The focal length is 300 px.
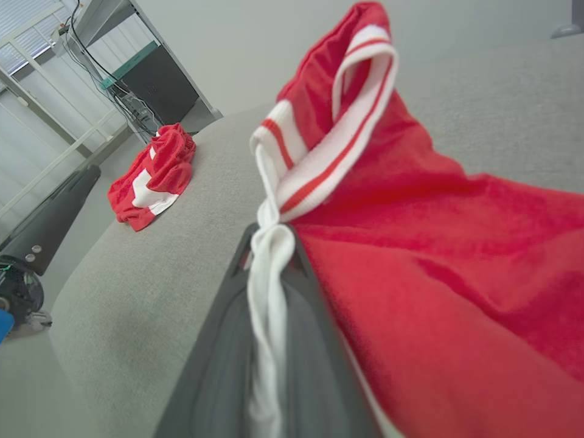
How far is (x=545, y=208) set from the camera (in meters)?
0.152

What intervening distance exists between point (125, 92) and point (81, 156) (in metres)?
1.203

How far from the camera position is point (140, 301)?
300 mm

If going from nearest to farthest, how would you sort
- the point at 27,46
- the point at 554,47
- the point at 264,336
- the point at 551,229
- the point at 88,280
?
1. the point at 264,336
2. the point at 551,229
3. the point at 554,47
4. the point at 88,280
5. the point at 27,46

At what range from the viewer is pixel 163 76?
6.458 ft

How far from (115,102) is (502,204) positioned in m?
2.272

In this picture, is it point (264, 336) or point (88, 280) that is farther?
point (88, 280)

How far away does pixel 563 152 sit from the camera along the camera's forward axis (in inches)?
7.06

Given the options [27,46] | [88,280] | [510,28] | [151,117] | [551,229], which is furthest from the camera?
[27,46]

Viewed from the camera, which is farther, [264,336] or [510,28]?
[510,28]

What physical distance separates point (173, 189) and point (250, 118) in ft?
0.592

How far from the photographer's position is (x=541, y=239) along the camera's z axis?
0.476ft

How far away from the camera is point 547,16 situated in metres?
0.459

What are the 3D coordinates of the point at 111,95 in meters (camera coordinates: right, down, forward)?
(-1.170, -0.806, 1.821)

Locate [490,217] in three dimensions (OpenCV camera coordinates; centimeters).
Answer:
(10.3, -0.1, 15.8)

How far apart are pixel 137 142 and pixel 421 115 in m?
2.679

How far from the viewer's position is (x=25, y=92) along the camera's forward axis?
222.6 cm

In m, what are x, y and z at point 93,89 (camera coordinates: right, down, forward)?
(-1.803, -1.187, 2.535)

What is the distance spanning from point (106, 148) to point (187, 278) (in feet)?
9.887

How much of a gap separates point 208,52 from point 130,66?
1.274 meters

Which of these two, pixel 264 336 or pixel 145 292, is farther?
pixel 145 292

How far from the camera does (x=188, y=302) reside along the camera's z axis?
0.259 meters

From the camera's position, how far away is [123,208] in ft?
1.399
